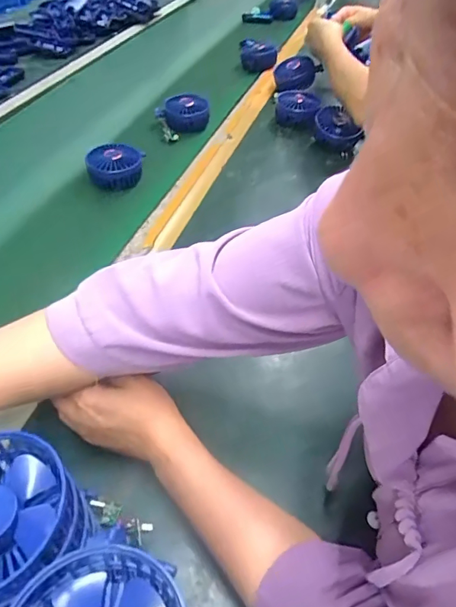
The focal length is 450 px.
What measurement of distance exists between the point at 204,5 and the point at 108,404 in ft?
4.88

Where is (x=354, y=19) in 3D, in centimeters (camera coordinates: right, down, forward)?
(26.4, -59.4, 94.2)

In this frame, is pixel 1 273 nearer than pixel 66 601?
No

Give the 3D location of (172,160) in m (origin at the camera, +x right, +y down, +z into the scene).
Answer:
(-0.100, -0.259, 0.816)

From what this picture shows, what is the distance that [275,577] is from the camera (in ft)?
1.02

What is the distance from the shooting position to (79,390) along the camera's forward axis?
390 mm

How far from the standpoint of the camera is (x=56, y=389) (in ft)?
1.26

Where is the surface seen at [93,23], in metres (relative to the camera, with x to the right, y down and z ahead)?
(-0.349, -0.727, 1.171)

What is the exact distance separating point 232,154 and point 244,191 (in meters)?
0.10

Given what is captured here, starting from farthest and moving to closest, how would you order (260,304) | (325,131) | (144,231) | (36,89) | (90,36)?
1. (90,36)
2. (36,89)
3. (325,131)
4. (144,231)
5. (260,304)

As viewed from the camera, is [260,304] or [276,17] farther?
[276,17]

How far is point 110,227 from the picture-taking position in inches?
31.33

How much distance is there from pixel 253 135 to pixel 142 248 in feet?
1.22

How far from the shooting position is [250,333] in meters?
0.35

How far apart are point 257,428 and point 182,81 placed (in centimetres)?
88.8

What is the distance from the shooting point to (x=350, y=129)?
80.7 centimetres

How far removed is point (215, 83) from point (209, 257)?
0.86 meters

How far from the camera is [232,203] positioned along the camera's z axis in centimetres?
70.2

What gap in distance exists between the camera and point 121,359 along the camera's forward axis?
365mm

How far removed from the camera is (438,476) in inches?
10.02

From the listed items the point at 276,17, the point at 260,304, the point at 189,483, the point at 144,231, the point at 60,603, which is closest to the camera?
the point at 60,603

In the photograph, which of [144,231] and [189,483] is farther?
[144,231]

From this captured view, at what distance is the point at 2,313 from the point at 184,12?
1.14 metres
